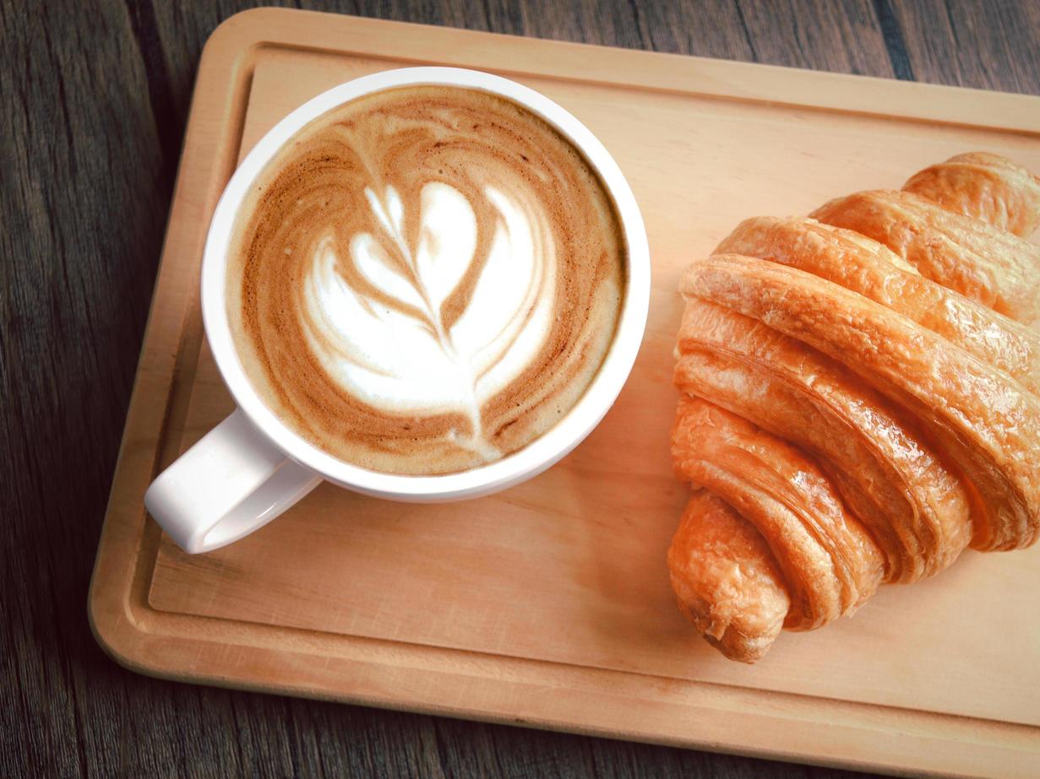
Judging by the image, how wide do you think the white coffee cup at column 295, row 465 is (centimeters)? Answer in JSON.
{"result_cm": 9.1}

What's the physical length of the white coffee cup at column 295, row 465 (centimeters)? Answer in JSON.
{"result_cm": 13.4}

how far away is the cup handle at column 226, row 486 from the camera in this shot
Use centimeters. Answer in JSON.
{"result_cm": 26.6}

